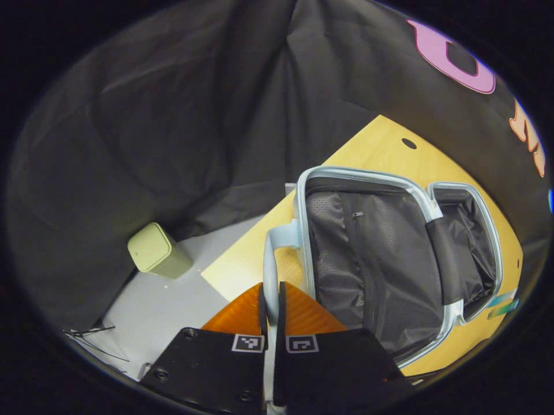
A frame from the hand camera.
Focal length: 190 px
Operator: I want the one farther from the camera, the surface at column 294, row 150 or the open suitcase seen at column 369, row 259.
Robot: the surface at column 294, row 150
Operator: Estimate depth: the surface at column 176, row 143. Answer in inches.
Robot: 20 in
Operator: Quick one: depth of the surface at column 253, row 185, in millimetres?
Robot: 924 mm
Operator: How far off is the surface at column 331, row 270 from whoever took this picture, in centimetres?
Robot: 18 cm
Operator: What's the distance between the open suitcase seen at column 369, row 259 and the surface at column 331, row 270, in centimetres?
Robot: 6 cm
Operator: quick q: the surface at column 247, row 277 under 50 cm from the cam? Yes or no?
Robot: yes
